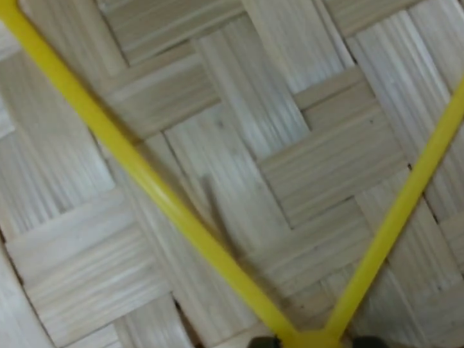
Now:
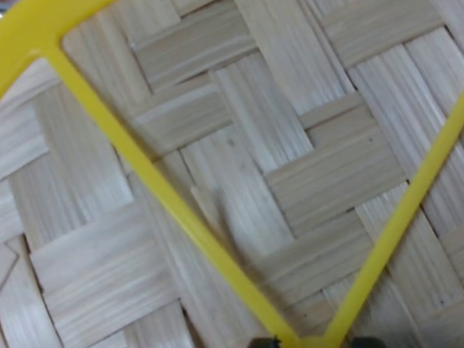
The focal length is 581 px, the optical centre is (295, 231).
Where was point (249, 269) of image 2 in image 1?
moved
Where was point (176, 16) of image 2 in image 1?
out of view
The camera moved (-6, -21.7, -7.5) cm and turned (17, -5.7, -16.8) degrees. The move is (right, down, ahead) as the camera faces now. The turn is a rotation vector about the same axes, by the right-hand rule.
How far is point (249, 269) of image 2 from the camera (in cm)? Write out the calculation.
Match in image 1: it moved, so can't triangulate
Estimated depth ~ 13.3 cm
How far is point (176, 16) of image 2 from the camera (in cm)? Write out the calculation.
Match in image 1: out of view, so can't triangulate
Estimated depth ~ 13.8 cm
